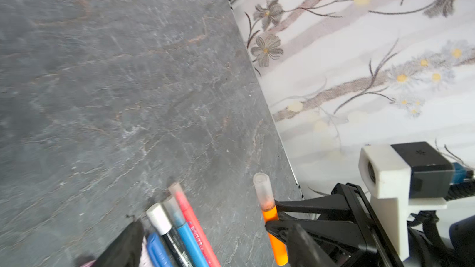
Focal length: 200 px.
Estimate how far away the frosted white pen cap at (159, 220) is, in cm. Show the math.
True size ≈ 3.4 cm
Endpoints: (151, 206), (167, 232)
Apparent size = √((167 − 151)² + (232 − 206)²) = 31 px
Distance from the camera = focal length × true size ÷ apparent size = 200 × 3.4 ÷ 31 = 21.9 cm
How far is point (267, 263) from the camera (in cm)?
37.5
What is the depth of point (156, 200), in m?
0.246
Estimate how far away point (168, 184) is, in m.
0.264
